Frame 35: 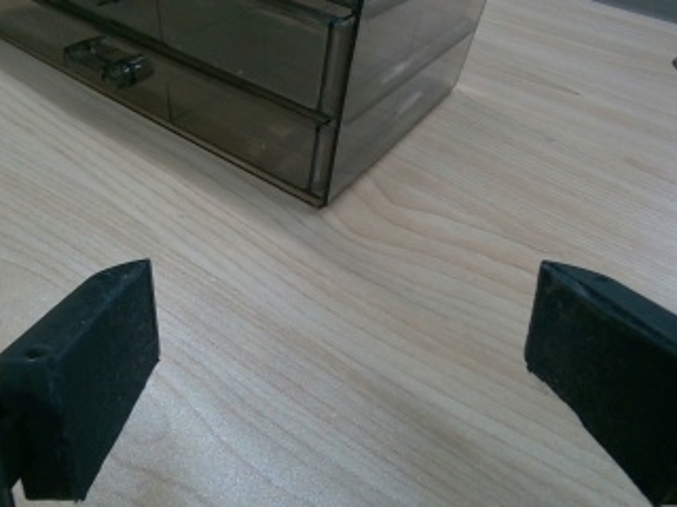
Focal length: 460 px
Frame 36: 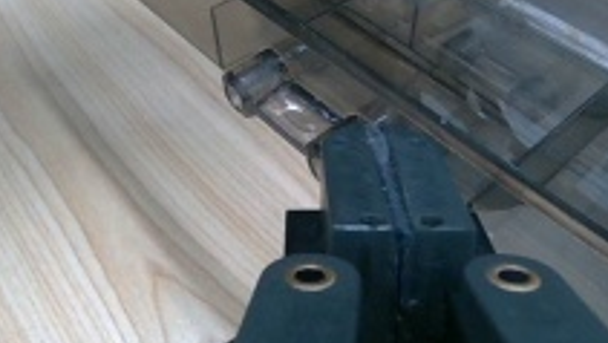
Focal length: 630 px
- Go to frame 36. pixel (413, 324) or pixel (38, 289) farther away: Pixel (38, 289)
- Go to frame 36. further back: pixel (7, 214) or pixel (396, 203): Pixel (7, 214)
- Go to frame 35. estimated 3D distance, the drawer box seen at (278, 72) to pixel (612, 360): 12.3 centimetres
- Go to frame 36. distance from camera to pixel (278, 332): 6.3 centimetres
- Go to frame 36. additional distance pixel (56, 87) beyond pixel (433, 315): 16.9 centimetres
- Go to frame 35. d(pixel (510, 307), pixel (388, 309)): 4.2 centimetres
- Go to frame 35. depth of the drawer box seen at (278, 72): 14.9 centimetres
